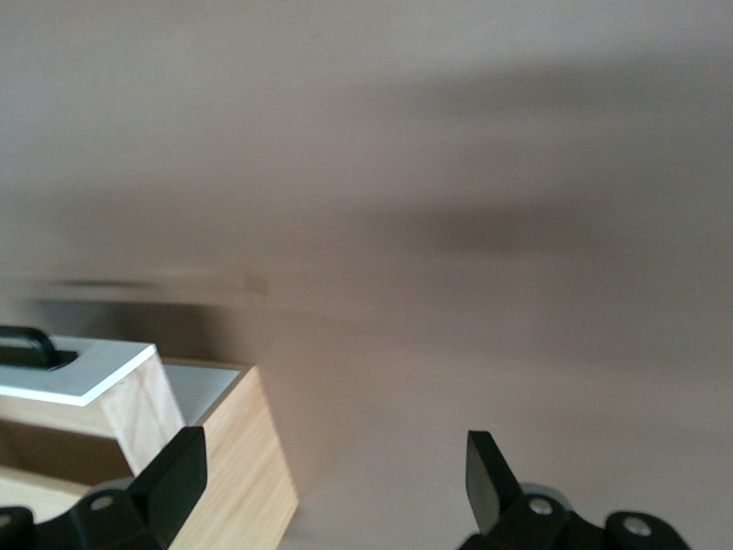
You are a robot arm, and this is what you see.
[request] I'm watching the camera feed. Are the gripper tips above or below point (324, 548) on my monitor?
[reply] above
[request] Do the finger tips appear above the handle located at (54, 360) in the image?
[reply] no
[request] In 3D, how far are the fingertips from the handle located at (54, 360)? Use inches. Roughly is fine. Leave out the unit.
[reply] 14
